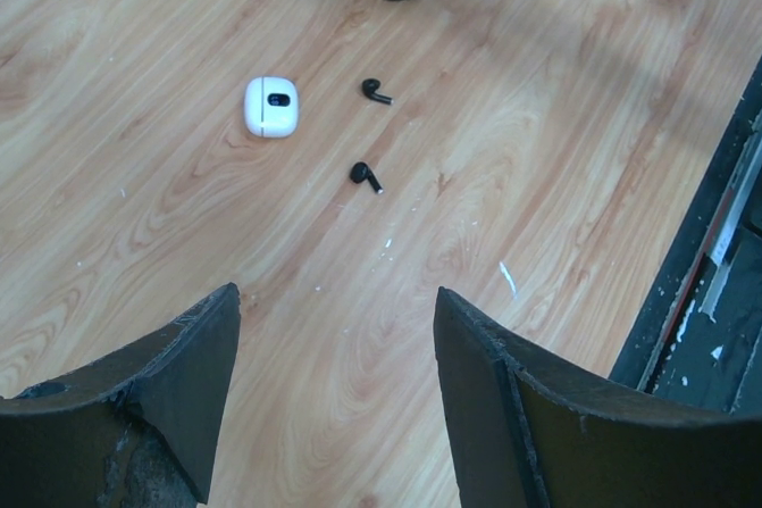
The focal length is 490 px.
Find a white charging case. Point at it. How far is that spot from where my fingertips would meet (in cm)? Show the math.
Where the fingertips would meet: at (335, 297), depth ≈ 14.9 cm
White charging case: at (269, 93), depth ≈ 40.9 cm
Ahead = object depth - fingertip depth = 40.9 - 14.9 = 26.0 cm
Right of the fingertips ≈ -5.8 cm
Down from the fingertips ≈ -13.9 cm
Straight-line distance = √(ahead² + right² + down²) = √(26.0² + (-5.8)² + (-13.9)²) = 30.0 cm
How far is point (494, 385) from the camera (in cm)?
9.1
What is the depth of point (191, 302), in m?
0.378
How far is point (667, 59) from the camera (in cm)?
50.6
